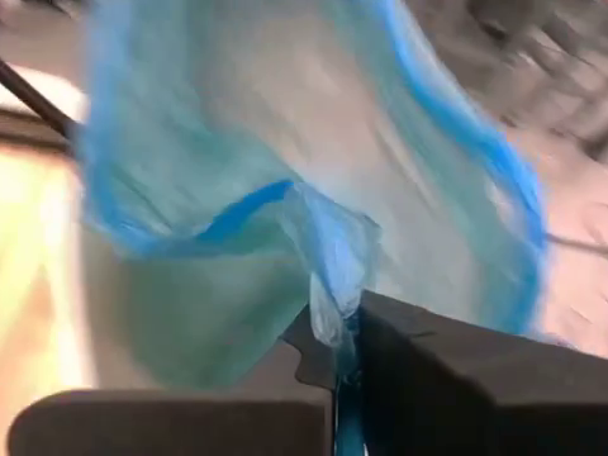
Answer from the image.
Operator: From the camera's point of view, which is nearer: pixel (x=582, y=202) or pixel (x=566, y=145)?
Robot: Pixel (x=582, y=202) is closest.
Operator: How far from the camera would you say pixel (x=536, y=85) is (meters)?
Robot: The camera is 3.34 m from pixel (x=536, y=85).
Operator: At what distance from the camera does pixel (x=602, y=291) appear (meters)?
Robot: Its depth is about 2.29 m.
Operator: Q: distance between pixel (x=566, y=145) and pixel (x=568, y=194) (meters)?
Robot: Around 0.74 m, point to point.
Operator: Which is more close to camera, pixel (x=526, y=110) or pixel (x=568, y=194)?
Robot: Pixel (x=568, y=194) is nearer.
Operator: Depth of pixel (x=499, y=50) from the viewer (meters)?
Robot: The depth is 3.26 m.
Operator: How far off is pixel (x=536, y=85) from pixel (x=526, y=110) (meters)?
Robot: Somewhere around 0.20 m.
